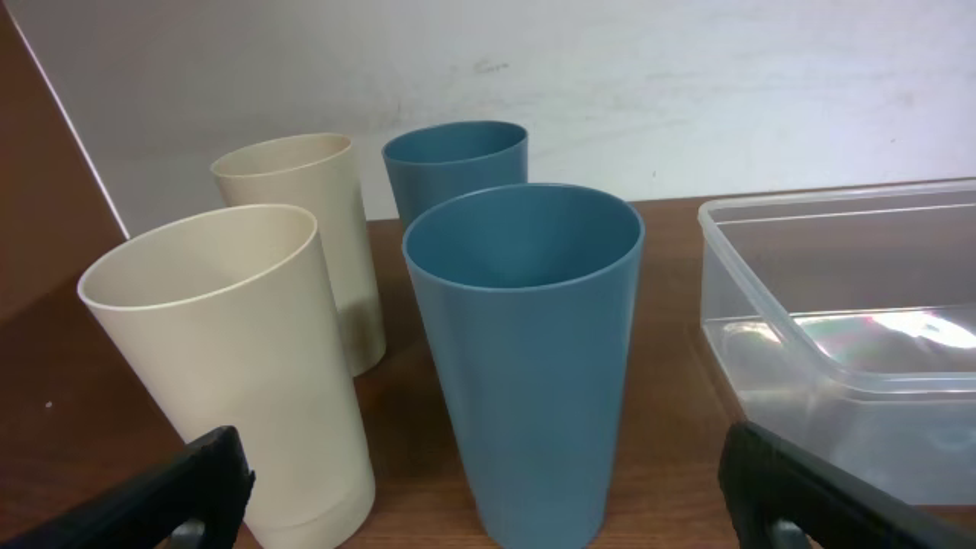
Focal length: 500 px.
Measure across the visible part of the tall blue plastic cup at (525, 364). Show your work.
Physical size ≈ 7.6 cm
Edge pixels: (433, 352), (625, 378)
Apparent size = √((625 - 433)² + (378 - 352)²) = 194 px
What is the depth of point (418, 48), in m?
0.541
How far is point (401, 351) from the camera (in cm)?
40.4
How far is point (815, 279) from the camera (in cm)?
36.6
